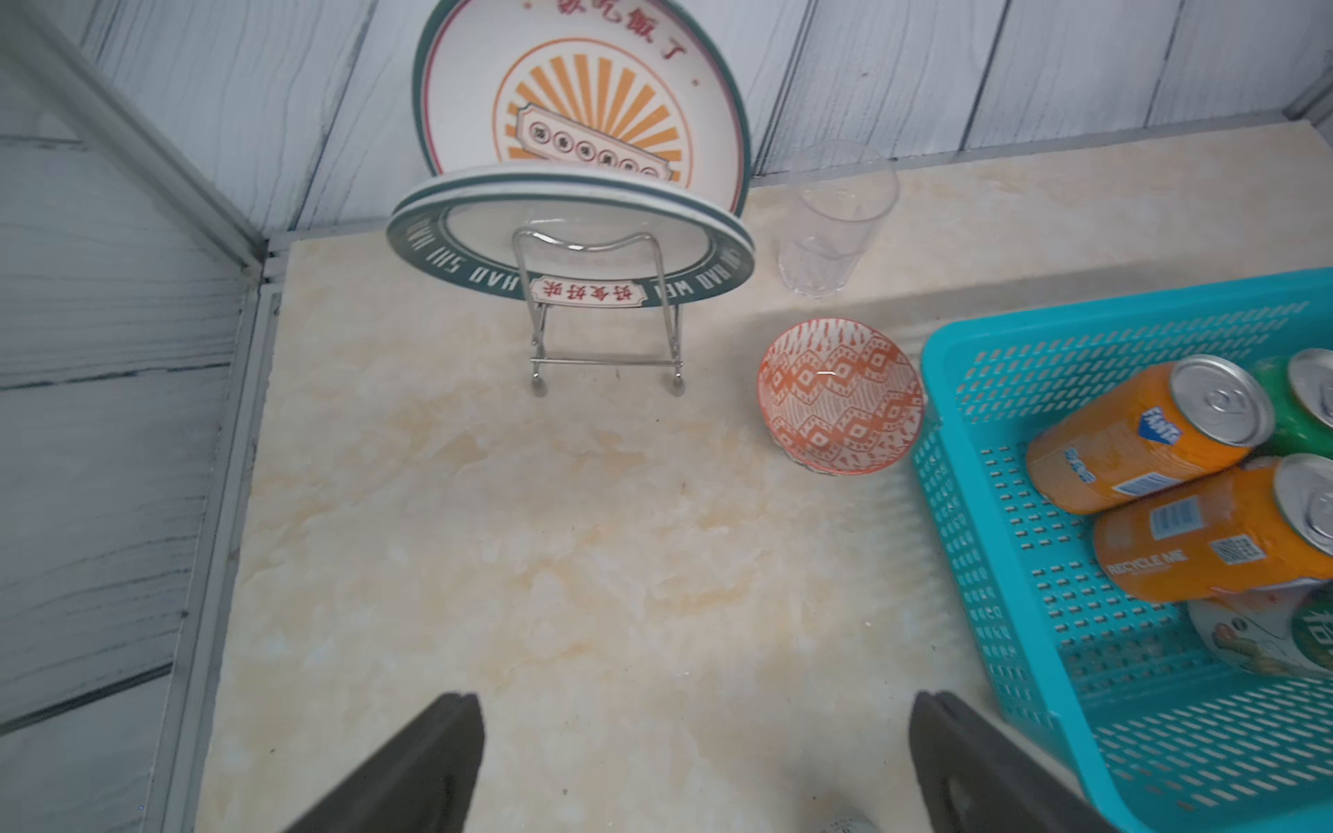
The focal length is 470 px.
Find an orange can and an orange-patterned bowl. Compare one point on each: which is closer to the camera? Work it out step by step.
Orange can: pixel (1182, 421), depth ≈ 25.5 cm
Orange-patterned bowl: pixel (840, 383), depth ≈ 36.8 cm
Compare the depths: 25.5 < 36.8
Closer to the camera: orange can
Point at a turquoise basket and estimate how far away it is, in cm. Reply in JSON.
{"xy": [1196, 744], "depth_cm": 26.1}
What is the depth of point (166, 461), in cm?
35.5
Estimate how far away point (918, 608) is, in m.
0.32
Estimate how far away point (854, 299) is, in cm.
41.7
